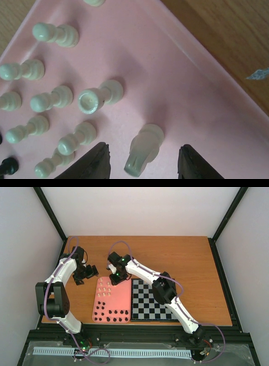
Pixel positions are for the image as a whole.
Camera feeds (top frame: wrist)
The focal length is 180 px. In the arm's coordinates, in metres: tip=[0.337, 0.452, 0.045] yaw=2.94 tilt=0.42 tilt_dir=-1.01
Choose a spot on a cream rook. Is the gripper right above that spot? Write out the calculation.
Cream rook: pixel (95, 98)
Spot straight below the gripper: (145, 153)
Error right in the image ≈ -0.025 m
Error up in the image ≈ 0.029 m
Image right, in the arm's axes = (cos(yaw), sin(yaw)) = (cos(2.94), sin(2.94)) = (-0.980, 0.200)
Image up, in the arm's axes = (-sin(yaw), cos(yaw)) = (-0.200, -0.980)
Move = error right × image right + error up × image up = -0.025 × (-0.980, 0.200) + 0.029 × (-0.200, -0.980) = (0.019, -0.033) m
New position = tip + move = (0.337, 0.452) + (0.019, -0.033) = (0.356, 0.419) m
Distance to move = √(0.019² + (-0.033)²) = 0.038 m
Lined up (within 0.02 m)? 0.038 ≥ 0.02, so no
